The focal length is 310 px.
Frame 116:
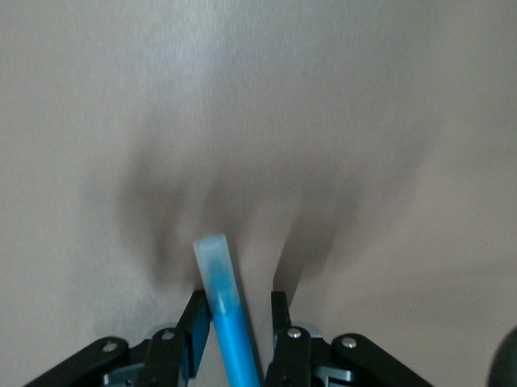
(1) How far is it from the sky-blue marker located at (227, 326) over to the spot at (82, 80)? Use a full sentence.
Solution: In the real scene, the sky-blue marker located at (227, 326) and the spot at (82, 80) are separated by 0.125 meters, point to point.
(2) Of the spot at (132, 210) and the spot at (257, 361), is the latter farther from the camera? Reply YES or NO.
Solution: YES
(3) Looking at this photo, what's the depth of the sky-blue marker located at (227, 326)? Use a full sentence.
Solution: From the viewpoint of this photo, the sky-blue marker located at (227, 326) is 0.144 meters away.
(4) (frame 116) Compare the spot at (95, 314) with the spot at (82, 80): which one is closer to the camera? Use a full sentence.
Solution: Between the spot at (95, 314) and the spot at (82, 80), the lens is nearest to the spot at (82, 80).
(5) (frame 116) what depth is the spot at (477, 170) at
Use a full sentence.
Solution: The distance between the camera and the spot at (477, 170) comes out to 0.158 meters.
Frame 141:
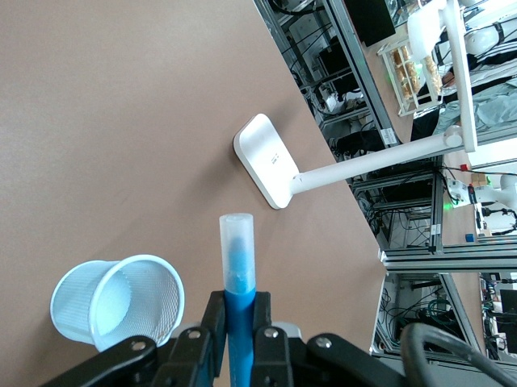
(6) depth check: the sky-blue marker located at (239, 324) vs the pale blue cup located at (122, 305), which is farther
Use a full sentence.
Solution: Ranking the sky-blue marker located at (239, 324) and the pale blue cup located at (122, 305) by depth, the farther comes out as the pale blue cup.
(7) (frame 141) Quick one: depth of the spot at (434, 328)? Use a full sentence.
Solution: The estimated depth of the spot at (434, 328) from the camera is 0.112 meters.
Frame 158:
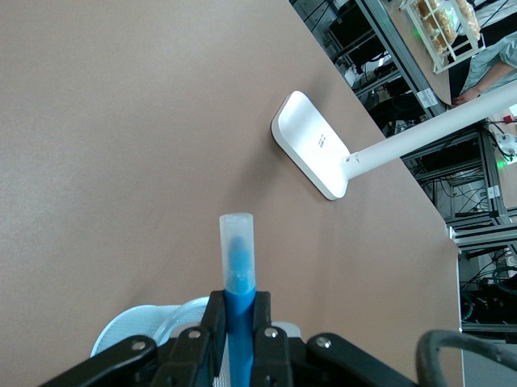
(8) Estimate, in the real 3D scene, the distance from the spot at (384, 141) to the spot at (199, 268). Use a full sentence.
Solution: The 3D distance between the spot at (384, 141) and the spot at (199, 268) comes to 0.321 meters.
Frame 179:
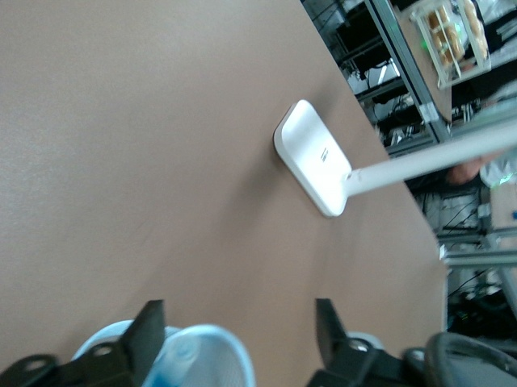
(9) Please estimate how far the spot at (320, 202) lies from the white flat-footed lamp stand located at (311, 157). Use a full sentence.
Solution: The real-world distance between the spot at (320, 202) and the white flat-footed lamp stand located at (311, 157) is approximately 0.066 meters.
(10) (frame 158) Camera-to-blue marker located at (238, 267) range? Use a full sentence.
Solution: In camera coordinates, the blue marker located at (238, 267) has a depth of 0.142 meters.
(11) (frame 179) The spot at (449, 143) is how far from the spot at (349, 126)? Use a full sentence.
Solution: The straight-line distance between the spot at (349, 126) and the spot at (449, 143) is 0.240 meters.
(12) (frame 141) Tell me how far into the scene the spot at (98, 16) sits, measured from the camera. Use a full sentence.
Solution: From the lens, the spot at (98, 16) is about 0.388 meters away.
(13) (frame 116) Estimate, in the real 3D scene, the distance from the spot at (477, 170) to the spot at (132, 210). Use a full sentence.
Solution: The estimated distance from the spot at (132, 210) to the spot at (477, 170) is 0.171 meters.
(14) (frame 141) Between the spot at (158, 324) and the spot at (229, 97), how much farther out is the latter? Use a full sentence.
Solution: Taking the spot at (158, 324) as the reference, the spot at (229, 97) is farther away by 0.246 meters.
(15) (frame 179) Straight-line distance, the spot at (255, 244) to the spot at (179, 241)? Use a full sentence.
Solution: The straight-line distance between the spot at (255, 244) and the spot at (179, 241) is 0.099 meters.
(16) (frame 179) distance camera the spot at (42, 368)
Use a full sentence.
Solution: The range from the camera to the spot at (42, 368) is 0.098 meters.
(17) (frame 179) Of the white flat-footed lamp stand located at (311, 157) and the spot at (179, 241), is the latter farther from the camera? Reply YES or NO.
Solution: NO
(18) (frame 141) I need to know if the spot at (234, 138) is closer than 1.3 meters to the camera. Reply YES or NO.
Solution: YES
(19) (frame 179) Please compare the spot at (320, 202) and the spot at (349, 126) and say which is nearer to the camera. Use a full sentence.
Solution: Looking at the spot at (320, 202) and the spot at (349, 126), the camera sits closer to the spot at (320, 202).
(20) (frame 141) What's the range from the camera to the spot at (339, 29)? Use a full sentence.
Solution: The distance between the lens and the spot at (339, 29) is 1.173 meters.
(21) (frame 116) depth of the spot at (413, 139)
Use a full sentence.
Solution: The depth at the spot at (413, 139) is 0.151 meters.
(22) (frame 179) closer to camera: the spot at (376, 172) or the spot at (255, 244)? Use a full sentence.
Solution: Of the two, the spot at (376, 172) and the spot at (255, 244), the one nearest the camera is the spot at (255, 244).
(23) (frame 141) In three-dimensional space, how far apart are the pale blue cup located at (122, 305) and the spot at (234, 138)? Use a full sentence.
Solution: A string stretched from the pale blue cup located at (122, 305) to the spot at (234, 138) would measure 0.316 meters.
